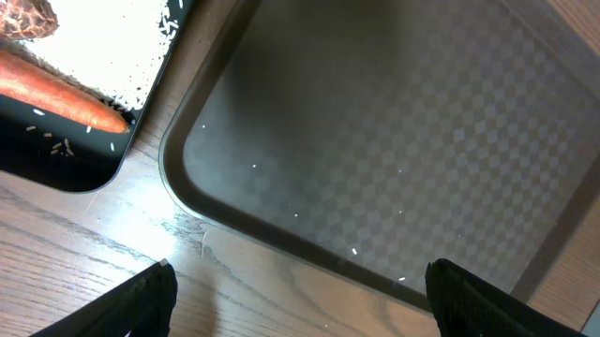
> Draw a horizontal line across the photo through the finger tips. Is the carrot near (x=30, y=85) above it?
Yes.
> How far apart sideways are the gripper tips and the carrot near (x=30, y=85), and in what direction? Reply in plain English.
From here, 0.162 metres to the left.
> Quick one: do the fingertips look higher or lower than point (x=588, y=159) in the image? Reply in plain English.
The fingertips are lower in the image.
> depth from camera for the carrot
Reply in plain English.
Estimated at 0.180 metres.
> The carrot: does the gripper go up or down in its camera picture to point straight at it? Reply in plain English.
The gripper should go up.
